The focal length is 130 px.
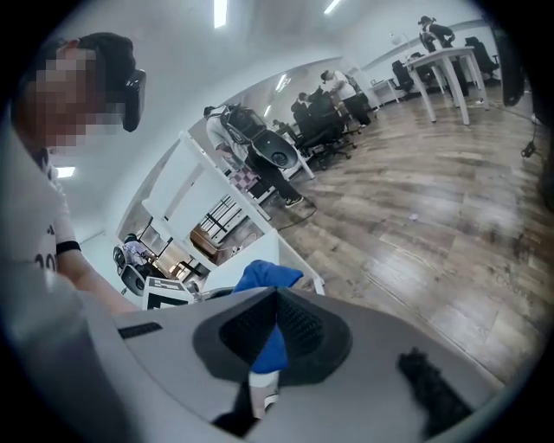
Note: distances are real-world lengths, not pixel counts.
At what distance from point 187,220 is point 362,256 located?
0.791 meters

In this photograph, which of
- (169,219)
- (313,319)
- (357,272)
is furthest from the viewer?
(357,272)

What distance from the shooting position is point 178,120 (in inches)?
73.71

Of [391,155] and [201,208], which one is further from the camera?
[391,155]

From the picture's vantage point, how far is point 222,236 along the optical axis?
2.777 m

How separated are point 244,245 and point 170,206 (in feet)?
4.529

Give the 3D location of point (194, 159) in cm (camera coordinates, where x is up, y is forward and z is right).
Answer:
(19.0, 33.3, -25.4)

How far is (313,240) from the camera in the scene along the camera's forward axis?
0.909 m

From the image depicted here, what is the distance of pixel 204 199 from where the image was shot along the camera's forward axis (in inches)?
15.36

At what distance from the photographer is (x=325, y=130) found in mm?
1549

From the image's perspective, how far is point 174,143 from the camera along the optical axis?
197.0 centimetres

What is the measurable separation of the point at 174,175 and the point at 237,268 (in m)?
0.379

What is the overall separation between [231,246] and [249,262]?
182.5 cm

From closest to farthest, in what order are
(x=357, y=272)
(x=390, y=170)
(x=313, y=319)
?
(x=313, y=319), (x=357, y=272), (x=390, y=170)

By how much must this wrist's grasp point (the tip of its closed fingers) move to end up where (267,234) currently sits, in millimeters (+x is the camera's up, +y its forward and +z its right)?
(9, 327, -30)

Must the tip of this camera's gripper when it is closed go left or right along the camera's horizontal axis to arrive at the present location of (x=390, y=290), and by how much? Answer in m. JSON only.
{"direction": "right", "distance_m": 0.449}

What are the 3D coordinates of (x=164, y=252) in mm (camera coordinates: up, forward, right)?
(-412, 1413, -1550)

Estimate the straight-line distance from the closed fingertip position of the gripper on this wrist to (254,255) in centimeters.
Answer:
30.5

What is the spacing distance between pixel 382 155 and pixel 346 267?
1295mm

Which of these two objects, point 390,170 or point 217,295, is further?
point 390,170

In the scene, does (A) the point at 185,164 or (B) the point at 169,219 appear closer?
(A) the point at 185,164

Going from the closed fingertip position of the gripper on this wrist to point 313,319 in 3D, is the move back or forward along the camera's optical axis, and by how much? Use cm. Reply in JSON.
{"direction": "back", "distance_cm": 4.0}

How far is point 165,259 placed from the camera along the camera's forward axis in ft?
4.613

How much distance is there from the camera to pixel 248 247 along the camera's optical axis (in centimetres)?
46.2

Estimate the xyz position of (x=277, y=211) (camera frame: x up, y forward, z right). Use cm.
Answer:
(14.7, 182.7, -0.8)

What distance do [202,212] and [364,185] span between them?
115.8cm

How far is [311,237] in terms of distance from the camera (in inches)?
37.39
